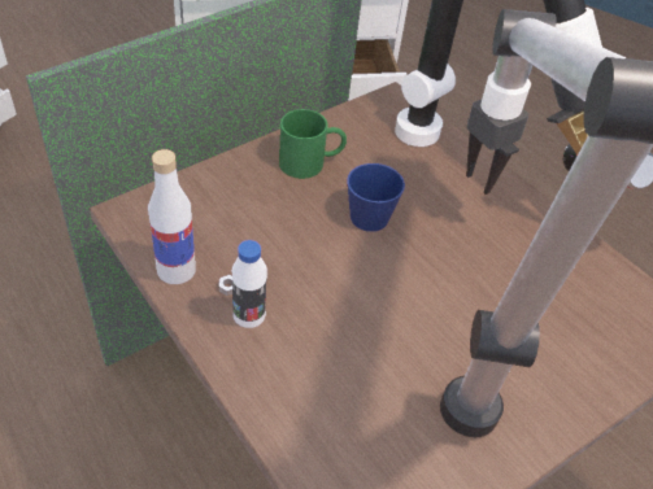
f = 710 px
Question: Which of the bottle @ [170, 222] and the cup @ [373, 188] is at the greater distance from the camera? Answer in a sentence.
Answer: Between the bottle @ [170, 222] and the cup @ [373, 188], the greater distance from the camera belongs to the cup.

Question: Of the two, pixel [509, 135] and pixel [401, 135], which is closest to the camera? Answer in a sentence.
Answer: When pixel [509, 135] and pixel [401, 135] are compared by distance to the camera, the closer is pixel [509, 135].

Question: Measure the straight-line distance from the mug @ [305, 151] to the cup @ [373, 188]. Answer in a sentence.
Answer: Measured point to point, the mug @ [305, 151] and the cup @ [373, 188] are 12.9 centimetres apart.

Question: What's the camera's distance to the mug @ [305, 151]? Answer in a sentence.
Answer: The camera depth at the mug @ [305, 151] is 120.0 centimetres.

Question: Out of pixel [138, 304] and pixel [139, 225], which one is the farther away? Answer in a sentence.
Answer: Between pixel [139, 225] and pixel [138, 304], the one that lies farther from the camera is pixel [138, 304].

